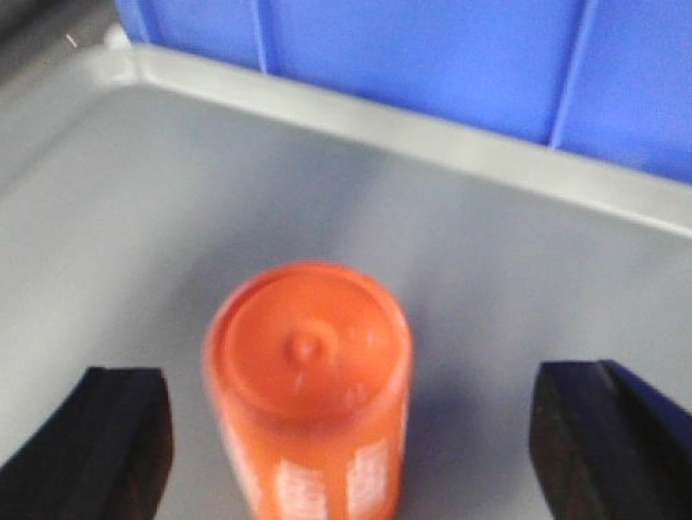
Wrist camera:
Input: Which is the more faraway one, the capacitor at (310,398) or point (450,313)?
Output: point (450,313)
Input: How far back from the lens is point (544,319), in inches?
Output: 9.6
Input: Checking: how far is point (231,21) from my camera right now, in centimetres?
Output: 31.1
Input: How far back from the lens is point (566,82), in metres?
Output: 0.257
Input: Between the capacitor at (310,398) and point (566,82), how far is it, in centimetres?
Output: 17.0
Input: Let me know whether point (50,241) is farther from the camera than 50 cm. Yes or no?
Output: no
